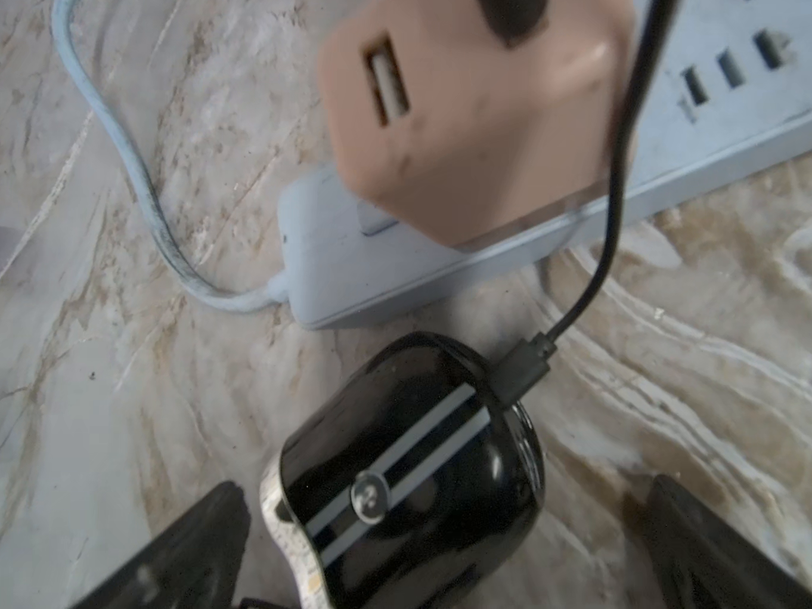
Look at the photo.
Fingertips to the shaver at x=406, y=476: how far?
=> 15 millimeters in a straight line.
